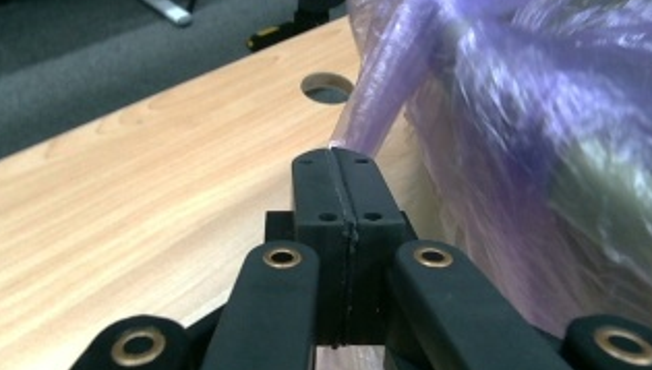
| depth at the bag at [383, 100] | 15.6 centimeters. |
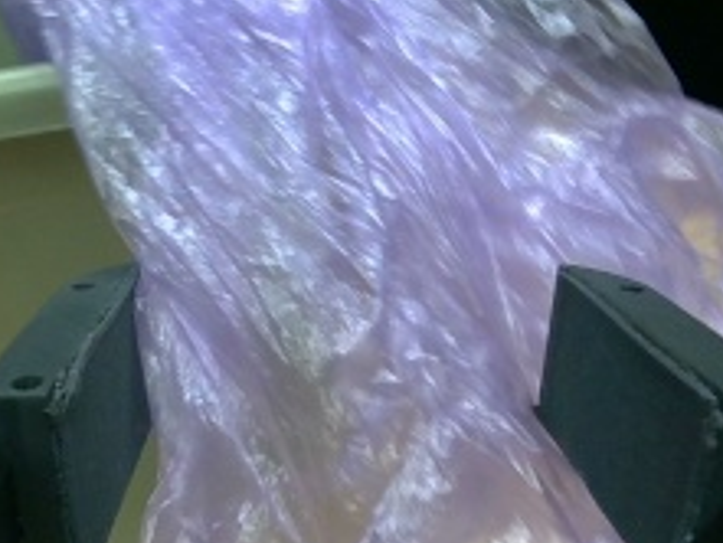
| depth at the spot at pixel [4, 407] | 6.9 centimeters. |
